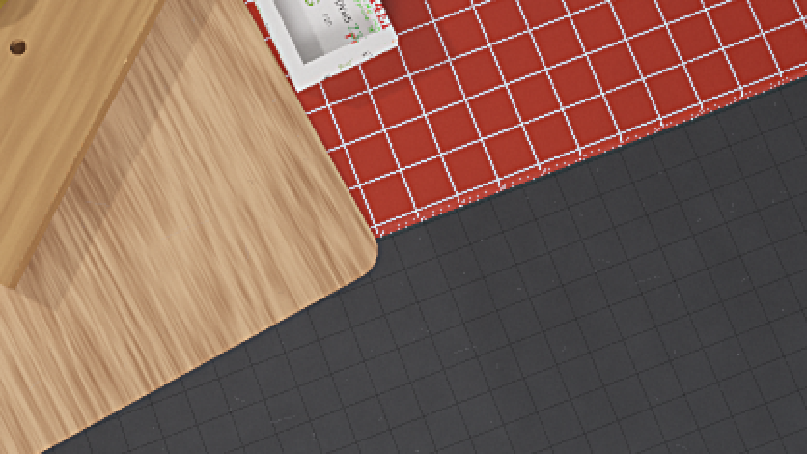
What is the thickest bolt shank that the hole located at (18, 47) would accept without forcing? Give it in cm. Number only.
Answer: 0.8
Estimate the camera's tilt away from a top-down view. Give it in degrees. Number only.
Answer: 7
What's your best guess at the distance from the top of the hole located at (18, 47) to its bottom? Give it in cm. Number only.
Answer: 0.5
